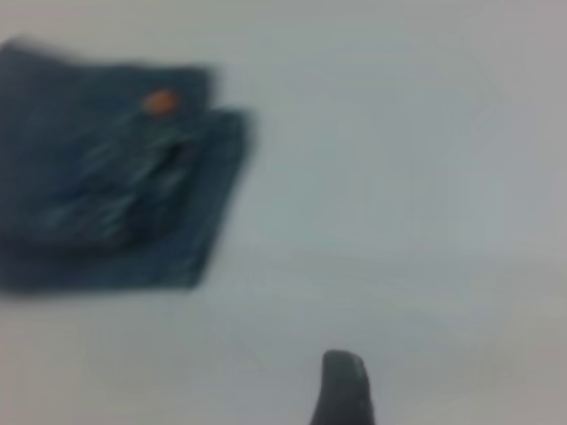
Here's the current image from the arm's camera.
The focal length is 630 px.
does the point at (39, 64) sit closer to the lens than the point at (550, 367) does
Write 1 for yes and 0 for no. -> 0
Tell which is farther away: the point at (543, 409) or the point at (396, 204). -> That would be the point at (396, 204).
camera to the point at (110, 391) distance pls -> About 41.1 cm from the camera.
